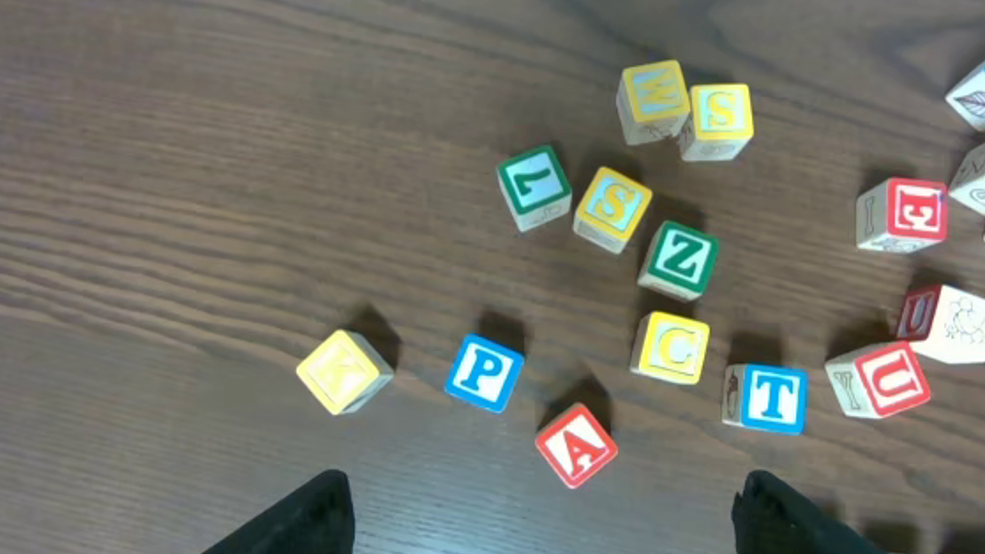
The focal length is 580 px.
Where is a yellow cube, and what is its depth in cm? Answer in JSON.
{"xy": [669, 353], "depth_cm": 27.7}
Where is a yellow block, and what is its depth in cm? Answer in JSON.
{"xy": [654, 82], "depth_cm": 29.6}
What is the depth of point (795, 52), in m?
0.332
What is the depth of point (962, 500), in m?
0.296
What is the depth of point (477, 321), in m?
0.310
